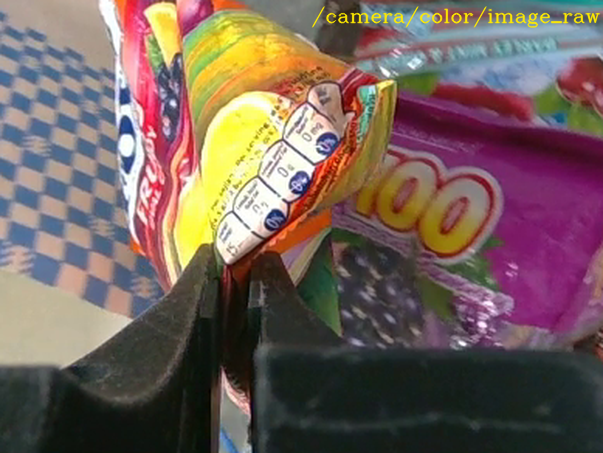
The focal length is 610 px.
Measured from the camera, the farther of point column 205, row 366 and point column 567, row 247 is point column 567, row 247.
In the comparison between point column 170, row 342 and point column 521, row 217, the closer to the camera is point column 170, row 342.
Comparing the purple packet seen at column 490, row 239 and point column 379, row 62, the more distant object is point column 379, row 62.
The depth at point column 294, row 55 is 12.4 cm.
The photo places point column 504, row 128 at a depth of 18.6 cm.
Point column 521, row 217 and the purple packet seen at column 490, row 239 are 1.1 cm apart.
